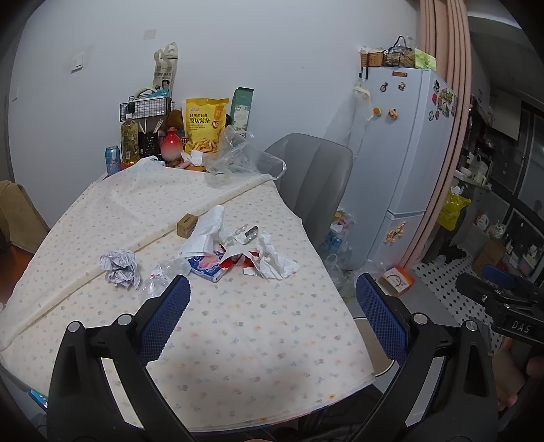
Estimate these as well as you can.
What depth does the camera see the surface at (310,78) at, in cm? Roughly 104.5 centimeters
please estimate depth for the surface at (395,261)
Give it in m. Roughly 1.348 meters
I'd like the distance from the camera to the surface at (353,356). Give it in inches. Roughly 9.2 inches
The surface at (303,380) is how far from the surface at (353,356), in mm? Roughly 84 millimeters
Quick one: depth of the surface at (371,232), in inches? Roughly 47.6 inches
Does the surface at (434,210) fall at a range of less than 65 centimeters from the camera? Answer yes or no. No
